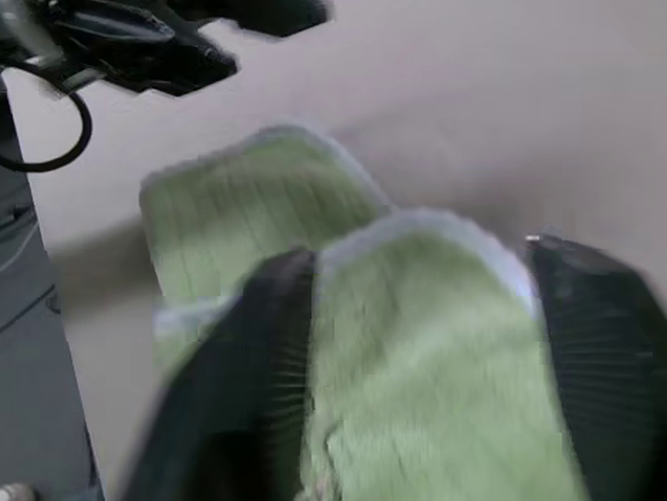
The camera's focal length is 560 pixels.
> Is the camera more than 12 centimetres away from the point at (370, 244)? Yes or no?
Yes
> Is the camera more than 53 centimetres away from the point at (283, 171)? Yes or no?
No
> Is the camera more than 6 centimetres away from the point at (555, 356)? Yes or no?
Yes
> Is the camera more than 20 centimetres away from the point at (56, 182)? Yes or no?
Yes
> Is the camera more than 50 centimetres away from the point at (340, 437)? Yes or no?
No
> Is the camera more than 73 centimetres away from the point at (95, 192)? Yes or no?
No
